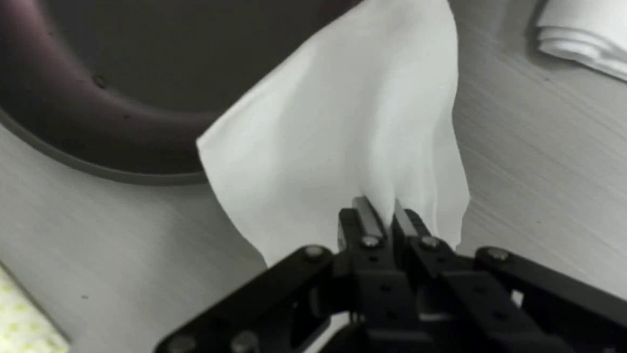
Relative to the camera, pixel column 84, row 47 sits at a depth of 27.7 cm.
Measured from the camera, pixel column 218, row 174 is 18.8 cm away.
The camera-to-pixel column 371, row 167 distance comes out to 15.9 cm.
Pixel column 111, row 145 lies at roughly 25.0 cm from the camera.
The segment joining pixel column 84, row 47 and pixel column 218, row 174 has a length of 17.3 cm.
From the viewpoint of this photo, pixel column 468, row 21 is 24.5 cm away.
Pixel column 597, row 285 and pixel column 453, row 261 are 19.8 cm apart.
